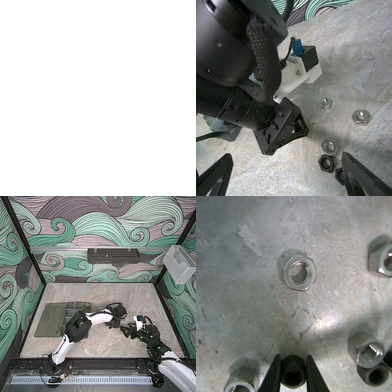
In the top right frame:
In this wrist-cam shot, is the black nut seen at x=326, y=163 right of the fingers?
yes
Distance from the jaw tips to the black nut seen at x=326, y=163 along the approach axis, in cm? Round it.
5cm more.
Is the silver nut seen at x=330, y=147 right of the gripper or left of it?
That's right.
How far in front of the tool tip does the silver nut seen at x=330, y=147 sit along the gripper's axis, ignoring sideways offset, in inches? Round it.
Still 3in.
